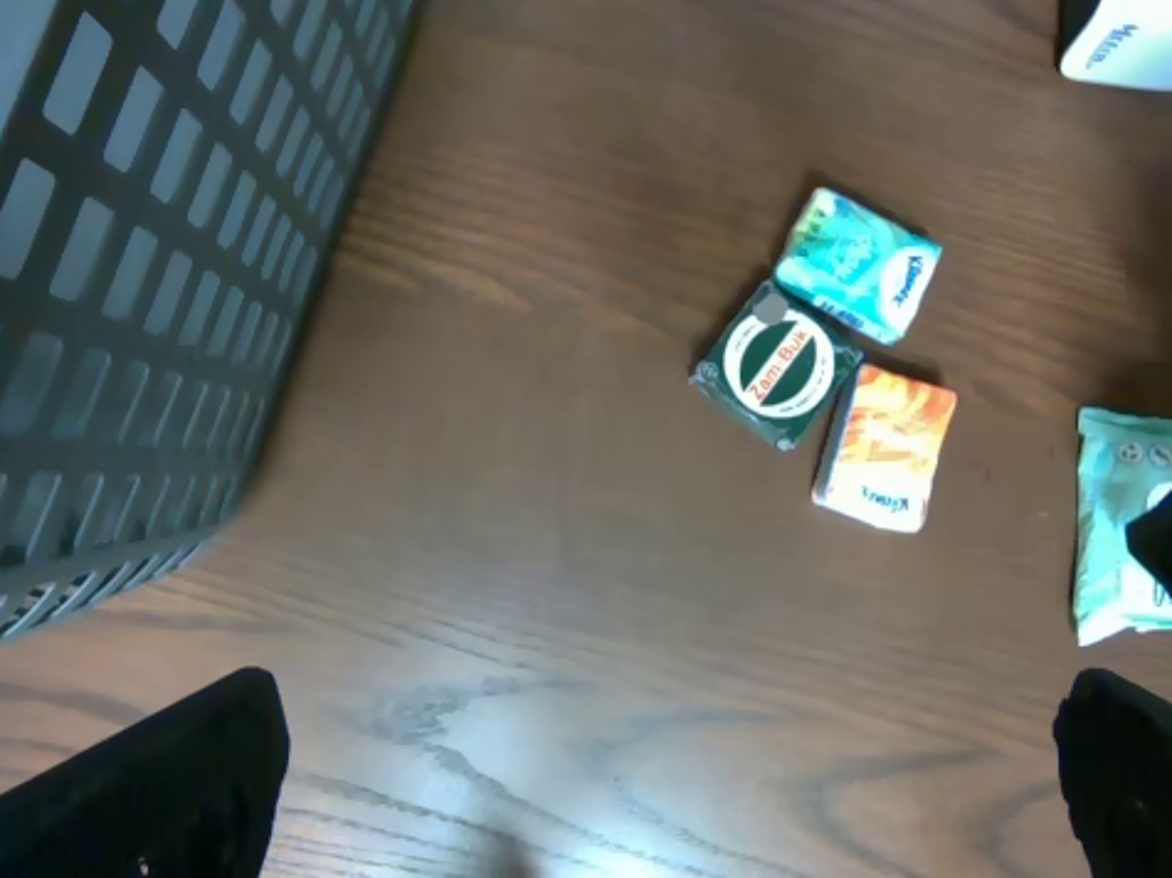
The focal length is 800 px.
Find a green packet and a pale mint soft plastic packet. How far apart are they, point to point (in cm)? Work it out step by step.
Green packet: pixel (775, 368), depth ≈ 40.0 cm
Pale mint soft plastic packet: pixel (1143, 455), depth ≈ 42.0 cm
Gap across the image ≈ 20.2 cm
Depth gap = 42.0 − 40.0 = 2.0 cm
Straight-line distance = √(gap across the image² + depth gap²) = √(20.2² + 2.0²) = 20.3 cm
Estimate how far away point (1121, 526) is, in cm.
41.1
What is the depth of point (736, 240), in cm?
43.2
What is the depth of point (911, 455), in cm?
39.9
